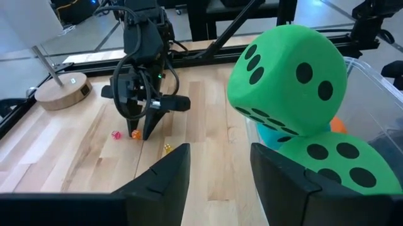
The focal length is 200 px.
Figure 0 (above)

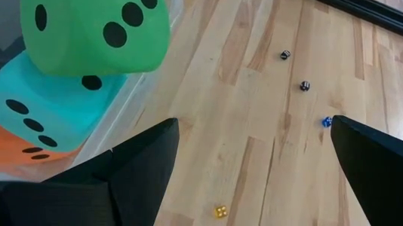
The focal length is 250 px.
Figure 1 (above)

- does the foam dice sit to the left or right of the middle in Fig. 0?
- right
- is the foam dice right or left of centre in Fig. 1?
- left
